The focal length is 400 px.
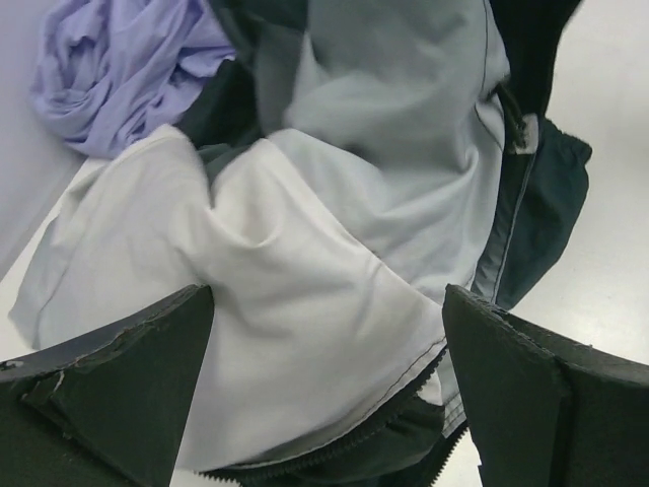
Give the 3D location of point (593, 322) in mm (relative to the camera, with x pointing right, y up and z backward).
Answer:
(242, -67, -354)

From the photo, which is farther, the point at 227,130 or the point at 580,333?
the point at 227,130

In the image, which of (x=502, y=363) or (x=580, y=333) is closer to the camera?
(x=502, y=363)

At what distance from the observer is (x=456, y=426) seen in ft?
1.07

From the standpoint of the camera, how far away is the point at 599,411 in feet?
0.20

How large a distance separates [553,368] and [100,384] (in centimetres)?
8.9

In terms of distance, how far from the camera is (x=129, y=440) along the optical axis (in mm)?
91

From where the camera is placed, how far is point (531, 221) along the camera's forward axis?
0.37 m

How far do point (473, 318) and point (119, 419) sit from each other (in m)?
0.10

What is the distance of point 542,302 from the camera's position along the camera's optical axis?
36.8cm

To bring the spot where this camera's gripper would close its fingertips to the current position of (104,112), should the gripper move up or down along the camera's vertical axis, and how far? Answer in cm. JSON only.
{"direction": "up", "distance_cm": 18.2}

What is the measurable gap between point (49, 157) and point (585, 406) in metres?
0.61

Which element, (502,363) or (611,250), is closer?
(502,363)

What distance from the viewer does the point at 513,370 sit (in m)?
0.09

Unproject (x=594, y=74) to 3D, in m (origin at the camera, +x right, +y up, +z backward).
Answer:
(0.313, 0.201, -0.456)

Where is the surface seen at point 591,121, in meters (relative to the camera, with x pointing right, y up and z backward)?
(0.294, 0.139, -0.432)

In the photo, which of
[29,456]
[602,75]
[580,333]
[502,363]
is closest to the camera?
[29,456]

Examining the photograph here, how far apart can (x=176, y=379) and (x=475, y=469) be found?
304 millimetres

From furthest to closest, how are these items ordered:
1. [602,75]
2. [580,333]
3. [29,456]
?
1. [602,75]
2. [580,333]
3. [29,456]

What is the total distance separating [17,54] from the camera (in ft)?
1.45

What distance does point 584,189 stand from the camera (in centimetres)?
37.8

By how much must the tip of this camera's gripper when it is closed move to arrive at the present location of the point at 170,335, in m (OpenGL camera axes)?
(-0.044, -0.007, 0.036)

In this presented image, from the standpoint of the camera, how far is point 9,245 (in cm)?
49.4

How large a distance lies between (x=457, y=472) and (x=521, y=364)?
0.30 m

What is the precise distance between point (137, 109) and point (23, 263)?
0.768ft

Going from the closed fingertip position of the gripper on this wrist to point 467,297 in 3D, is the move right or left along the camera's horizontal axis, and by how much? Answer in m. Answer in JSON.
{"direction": "right", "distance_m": 0.046}

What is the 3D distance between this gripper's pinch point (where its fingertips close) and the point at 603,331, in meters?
0.32
